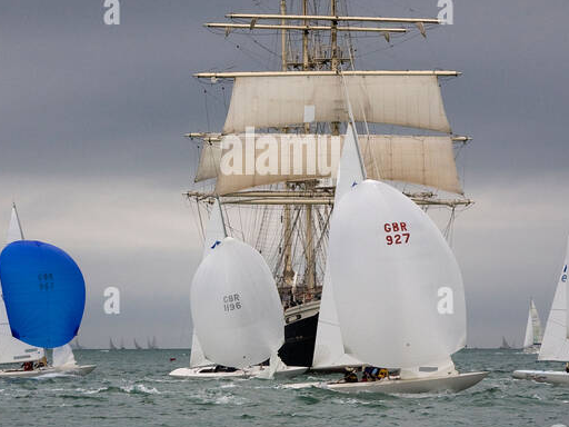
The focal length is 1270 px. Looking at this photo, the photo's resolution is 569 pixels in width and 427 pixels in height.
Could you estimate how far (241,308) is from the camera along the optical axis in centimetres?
6532

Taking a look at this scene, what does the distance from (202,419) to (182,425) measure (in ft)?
7.83

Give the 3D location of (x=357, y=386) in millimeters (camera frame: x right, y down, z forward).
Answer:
(2848, 6763, 49784)

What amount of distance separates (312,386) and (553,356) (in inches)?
569

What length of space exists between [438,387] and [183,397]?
17.2 metres

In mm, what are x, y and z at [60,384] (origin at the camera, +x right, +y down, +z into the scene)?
(-13885, 10585, 78864)

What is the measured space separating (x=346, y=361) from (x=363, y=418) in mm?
9103

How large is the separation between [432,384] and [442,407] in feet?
6.16

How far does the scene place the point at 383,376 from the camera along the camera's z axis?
50.5 metres

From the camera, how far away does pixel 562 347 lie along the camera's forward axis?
218 feet

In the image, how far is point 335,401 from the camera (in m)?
51.3

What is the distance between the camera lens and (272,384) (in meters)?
68.0

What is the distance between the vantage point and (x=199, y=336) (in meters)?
68.5

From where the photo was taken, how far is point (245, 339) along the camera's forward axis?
66516mm

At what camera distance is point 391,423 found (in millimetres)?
42068

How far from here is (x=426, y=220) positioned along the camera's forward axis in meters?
46.9

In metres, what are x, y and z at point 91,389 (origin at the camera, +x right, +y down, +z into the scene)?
(-11.06, 10.11, 72.93)
